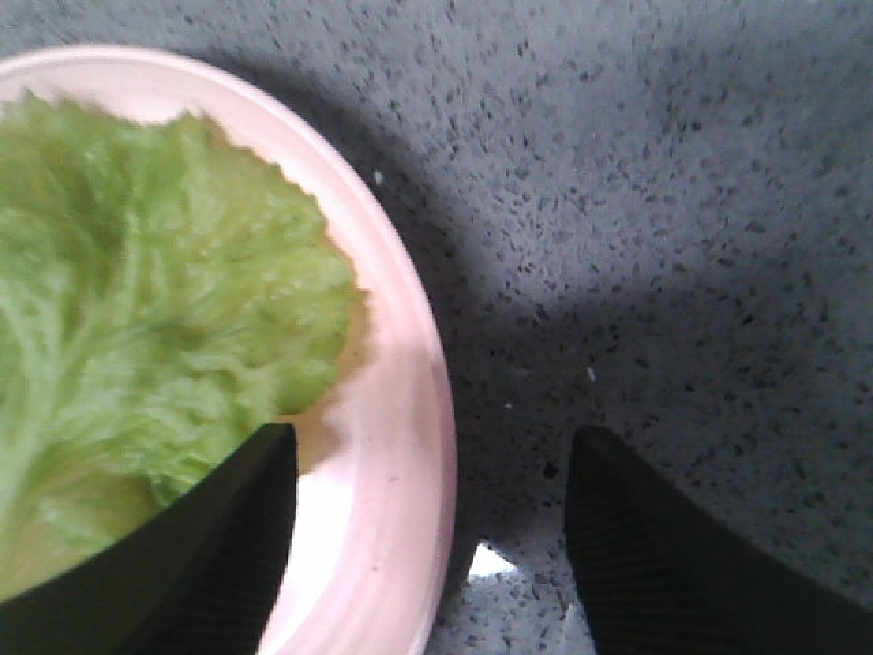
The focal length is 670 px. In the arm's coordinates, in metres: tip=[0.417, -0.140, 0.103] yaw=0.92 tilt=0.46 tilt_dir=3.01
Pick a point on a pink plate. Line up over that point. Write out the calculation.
Pink plate: pixel (364, 576)
Where the gripper would land: (456, 454)
Error right in the picture ~ -0.024 m
Error up in the picture ~ -0.032 m
Picture right, in the arm's axes = (cos(yaw), sin(yaw)) = (cos(0.92), sin(0.92)) = (0.606, 0.796)
Picture up, in the arm's axes = (-sin(yaw), cos(yaw)) = (-0.796, 0.606)
Move = error right * picture right + error up * picture up = -0.024 * (0.606, 0.796) + (-0.032) * (-0.796, 0.606) = (0.011, -0.038) m
Target = tip + move = (0.417, -0.140) + (0.011, -0.038) = (0.428, -0.178) m
Length of the move = sqrt(0.011**2 + (-0.038)**2) = 0.040 m
Lined up before moving (within 0.02 m)? 0.040 >= 0.02, so no
